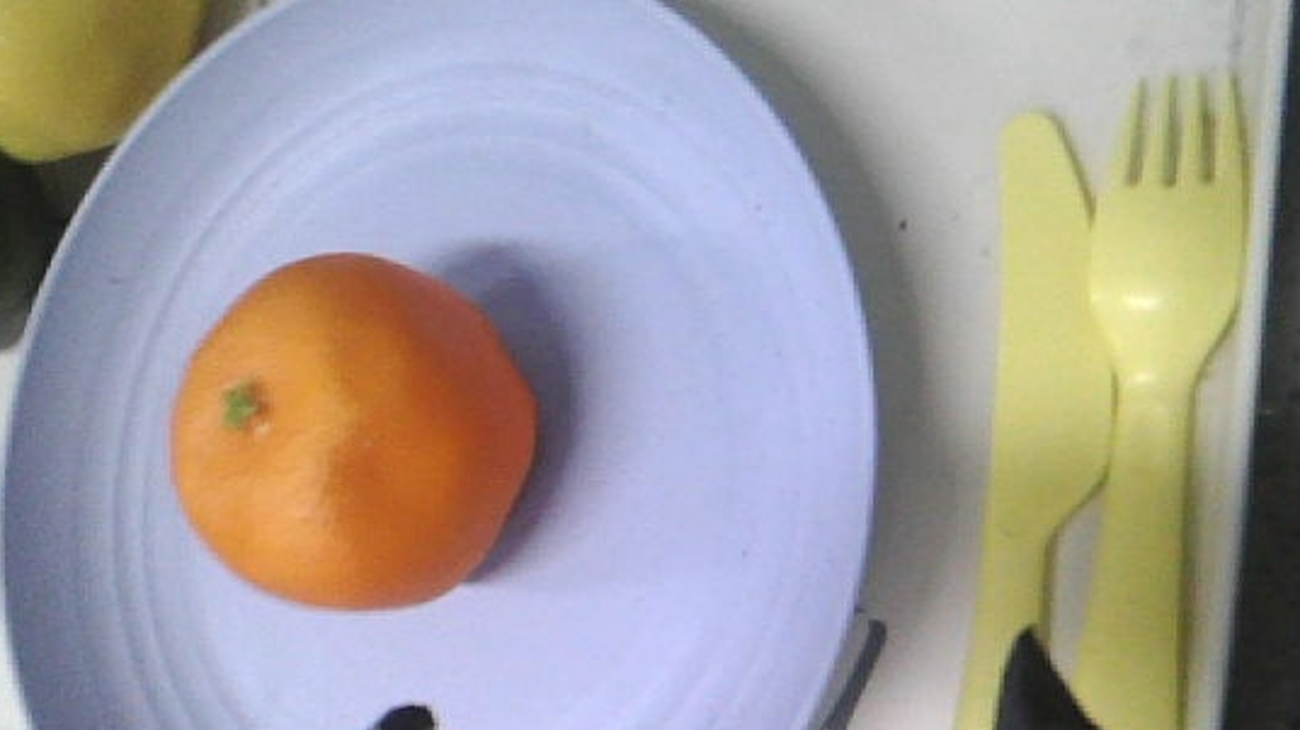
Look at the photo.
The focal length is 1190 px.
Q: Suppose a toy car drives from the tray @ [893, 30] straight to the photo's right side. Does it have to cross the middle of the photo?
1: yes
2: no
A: 2: no
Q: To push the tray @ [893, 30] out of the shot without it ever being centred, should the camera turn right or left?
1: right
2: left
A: 2: left
